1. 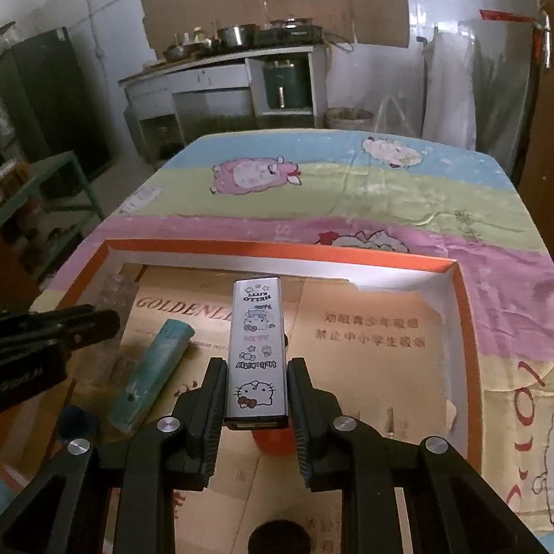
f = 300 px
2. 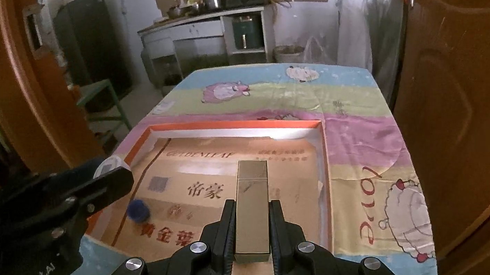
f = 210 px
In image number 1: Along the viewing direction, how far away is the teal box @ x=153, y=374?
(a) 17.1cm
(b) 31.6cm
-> a
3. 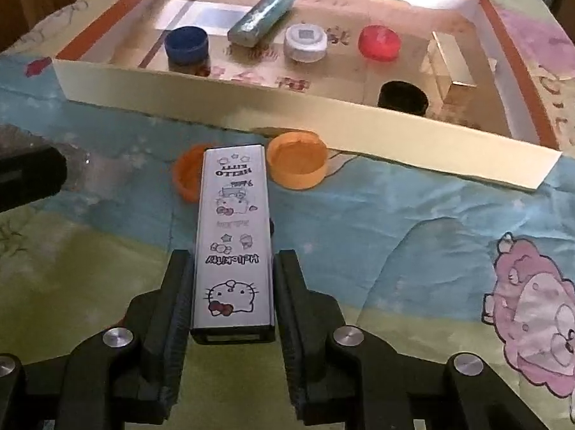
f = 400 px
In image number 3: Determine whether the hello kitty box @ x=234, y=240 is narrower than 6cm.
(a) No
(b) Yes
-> b
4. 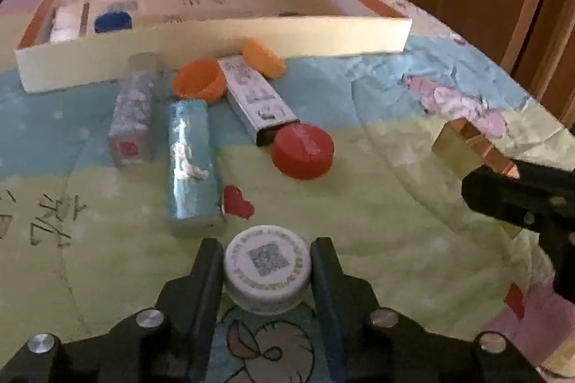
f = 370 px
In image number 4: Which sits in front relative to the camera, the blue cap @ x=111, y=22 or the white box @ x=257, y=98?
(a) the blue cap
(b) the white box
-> b
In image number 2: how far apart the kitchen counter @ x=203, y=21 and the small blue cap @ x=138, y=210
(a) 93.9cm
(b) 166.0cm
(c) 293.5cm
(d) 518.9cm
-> b
